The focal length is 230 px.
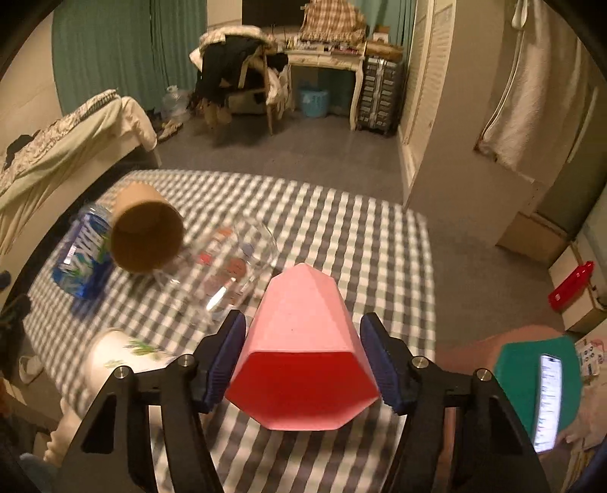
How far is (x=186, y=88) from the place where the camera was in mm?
2325

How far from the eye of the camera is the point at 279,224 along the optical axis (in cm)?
27.8

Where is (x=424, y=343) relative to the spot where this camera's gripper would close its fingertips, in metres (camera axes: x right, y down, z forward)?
(0.110, 0.046, 0.055)

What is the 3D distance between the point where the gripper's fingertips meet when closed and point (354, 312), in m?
0.091

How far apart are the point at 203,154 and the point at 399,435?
6.038 feet

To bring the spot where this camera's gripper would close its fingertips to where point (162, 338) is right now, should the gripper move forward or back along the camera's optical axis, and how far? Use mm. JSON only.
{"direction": "forward", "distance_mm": 52}

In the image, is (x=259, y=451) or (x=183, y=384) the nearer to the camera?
(x=183, y=384)

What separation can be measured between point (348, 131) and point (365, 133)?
0.513 ft

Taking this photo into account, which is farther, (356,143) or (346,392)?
(356,143)

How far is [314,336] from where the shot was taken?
0.083 m

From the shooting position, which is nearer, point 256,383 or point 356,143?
point 256,383

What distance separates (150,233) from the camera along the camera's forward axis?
9.61 inches

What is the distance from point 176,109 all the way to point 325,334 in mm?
2874

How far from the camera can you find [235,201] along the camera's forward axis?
1.002 ft

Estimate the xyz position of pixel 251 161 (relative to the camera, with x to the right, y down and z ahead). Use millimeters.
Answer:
(-344, -615, 1439)

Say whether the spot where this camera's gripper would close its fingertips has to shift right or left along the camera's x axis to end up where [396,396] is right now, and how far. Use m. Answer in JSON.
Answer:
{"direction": "right", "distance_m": 0.029}

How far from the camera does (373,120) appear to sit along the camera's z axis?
175.8 centimetres

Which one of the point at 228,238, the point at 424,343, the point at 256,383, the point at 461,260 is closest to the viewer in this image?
the point at 256,383

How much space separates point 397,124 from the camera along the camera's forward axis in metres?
1.829

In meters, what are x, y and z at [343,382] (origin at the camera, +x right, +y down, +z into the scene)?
(0.015, 0.048, 0.078)

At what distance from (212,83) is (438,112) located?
1.295 metres

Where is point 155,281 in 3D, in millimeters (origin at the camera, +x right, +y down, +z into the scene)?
(-163, 29, 221)

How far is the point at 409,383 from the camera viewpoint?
6.3cm

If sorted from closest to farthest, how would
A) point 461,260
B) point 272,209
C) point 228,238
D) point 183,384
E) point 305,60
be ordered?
1. point 183,384
2. point 228,238
3. point 272,209
4. point 461,260
5. point 305,60

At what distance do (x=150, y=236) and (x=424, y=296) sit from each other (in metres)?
0.320

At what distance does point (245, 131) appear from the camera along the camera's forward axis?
1.811m

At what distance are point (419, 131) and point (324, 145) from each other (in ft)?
2.379
